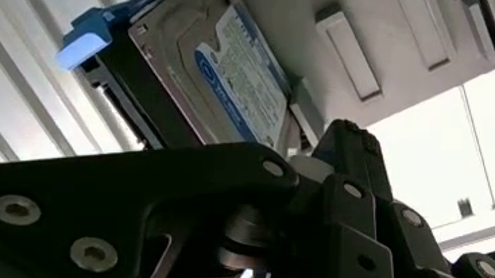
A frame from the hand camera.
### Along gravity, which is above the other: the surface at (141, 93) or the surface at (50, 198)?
surface at (50, 198)

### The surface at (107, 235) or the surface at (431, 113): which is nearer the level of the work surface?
surface at (431, 113)

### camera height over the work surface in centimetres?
31.7

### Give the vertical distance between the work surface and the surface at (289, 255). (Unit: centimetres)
22.8

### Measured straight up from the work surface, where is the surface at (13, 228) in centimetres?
25.8

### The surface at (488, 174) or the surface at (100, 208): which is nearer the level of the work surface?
surface at (488, 174)

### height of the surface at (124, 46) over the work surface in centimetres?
15.5

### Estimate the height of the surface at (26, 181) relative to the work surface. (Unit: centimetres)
24.8

